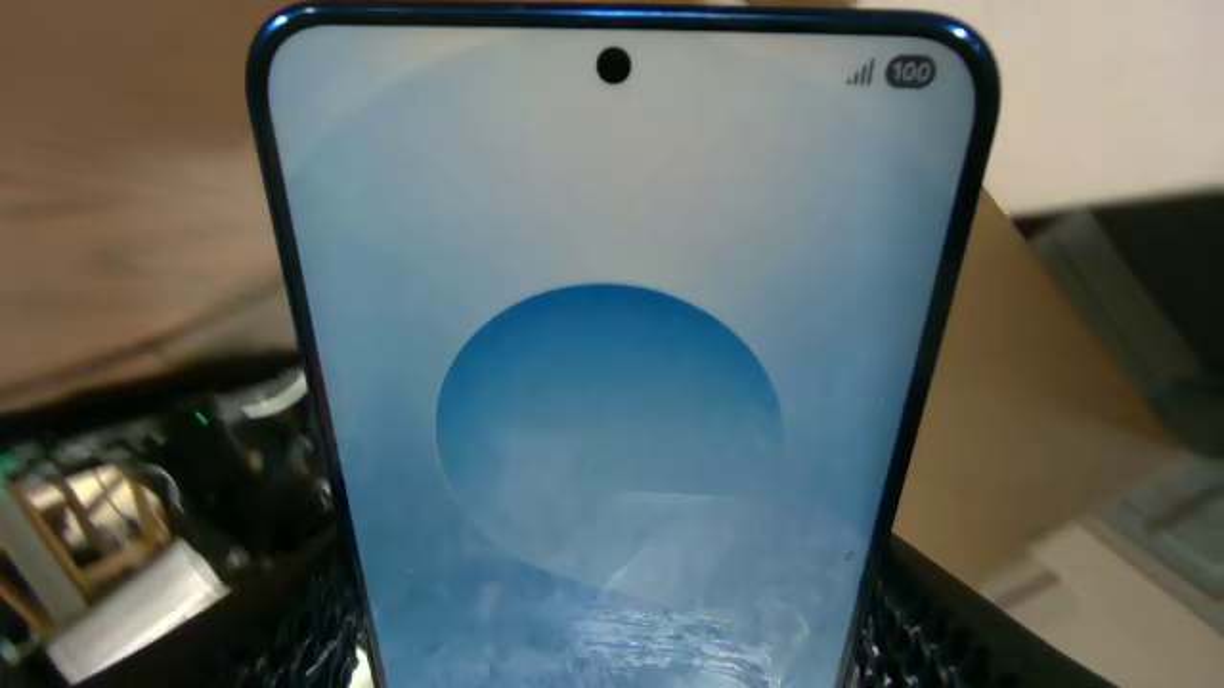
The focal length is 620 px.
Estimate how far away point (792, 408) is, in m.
0.08
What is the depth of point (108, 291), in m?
0.33
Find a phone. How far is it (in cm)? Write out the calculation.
Location: (622, 207)
Edge pixels: (301, 344), (936, 344)
Size in the image = 936 - 301 = 635 px
Physical size ≈ 7.6 cm
Distance = focal length × physical size / size in the image = 620 × 7.6 / 635 = 7.4 cm
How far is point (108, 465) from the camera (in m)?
0.45
